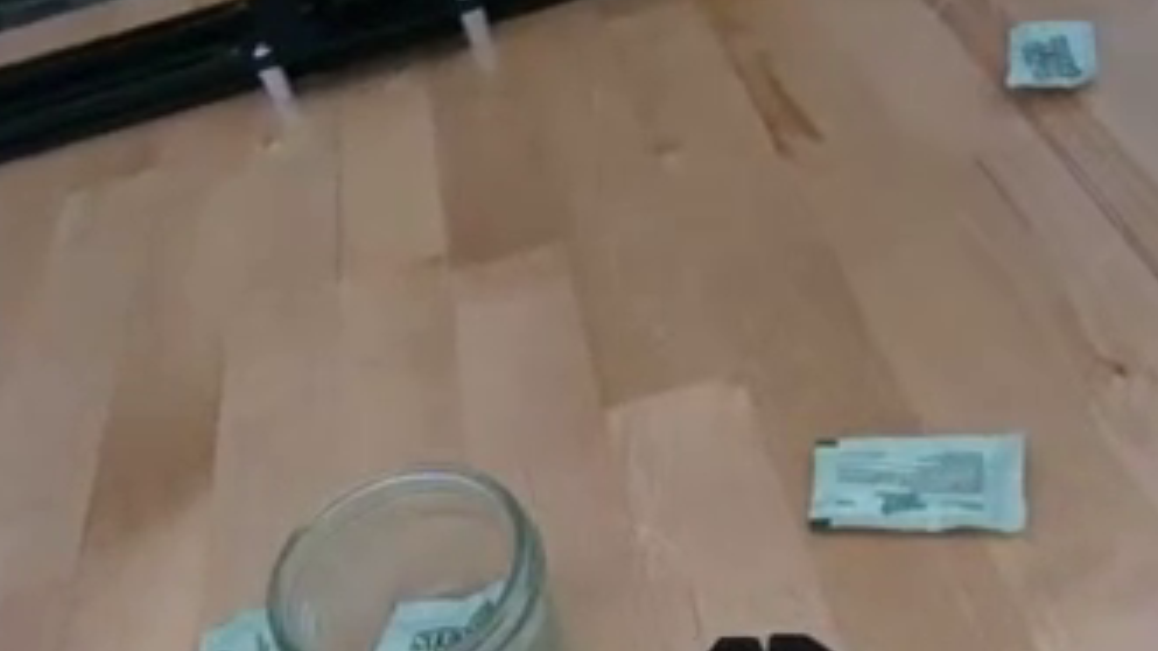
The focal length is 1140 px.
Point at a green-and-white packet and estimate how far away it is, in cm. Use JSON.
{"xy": [893, 481], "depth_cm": 33.7}
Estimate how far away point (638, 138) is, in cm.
49.2
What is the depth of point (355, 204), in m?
0.502
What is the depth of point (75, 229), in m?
0.536
